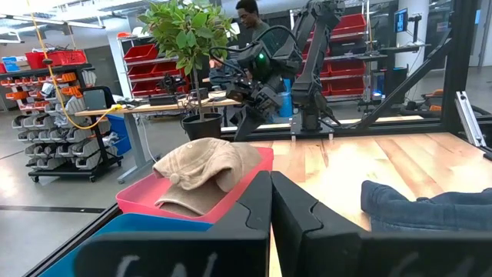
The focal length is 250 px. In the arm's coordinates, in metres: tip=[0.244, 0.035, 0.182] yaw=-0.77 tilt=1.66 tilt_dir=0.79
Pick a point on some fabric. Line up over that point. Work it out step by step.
Fabric: at (455, 211)
Where the gripper would land: below the picture
Error right in the picture ≈ 0.214 m
Error up in the picture ≈ 0.148 m
Picture right, in the arm's axes = (cos(yaw), sin(yaw)) = (cos(-0.77), sin(-0.77)) = (0.718, -0.696)
Picture up, in the arm's axes = (-sin(yaw), cos(yaw)) = (0.696, 0.718)
Move = error right × picture right + error up × picture up = 0.214 × (0.718, -0.696) + 0.148 × (0.696, 0.718) = (0.257, -0.043) m
Target = tip + move = (0.244, 0.035) + (0.257, -0.043) = (0.501, -0.008) m
Distance to move = √(0.257² + (-0.043)²) = 0.261 m
Lined up before moving (within 0.02 m)? 0.261 ≥ 0.02, so no
